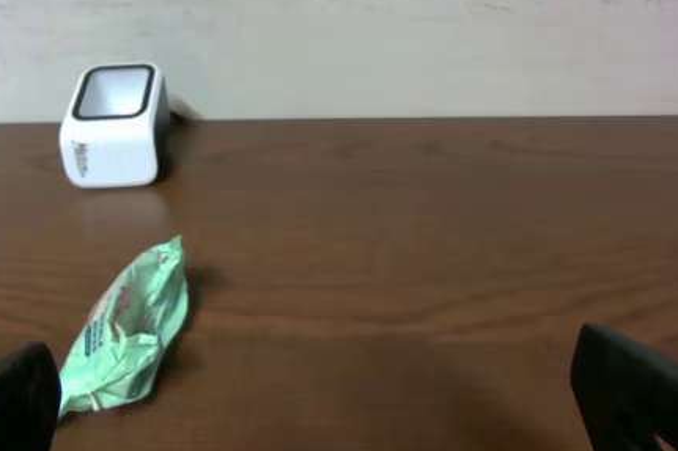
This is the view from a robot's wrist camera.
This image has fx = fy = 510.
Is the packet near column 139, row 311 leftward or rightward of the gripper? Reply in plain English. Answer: Left, no doubt.
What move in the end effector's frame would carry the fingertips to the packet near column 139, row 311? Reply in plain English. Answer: Shift 9.5 centimeters left, 11.0 centimeters down and 16.4 centimeters forward.
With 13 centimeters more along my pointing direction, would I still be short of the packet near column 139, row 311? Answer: Yes.
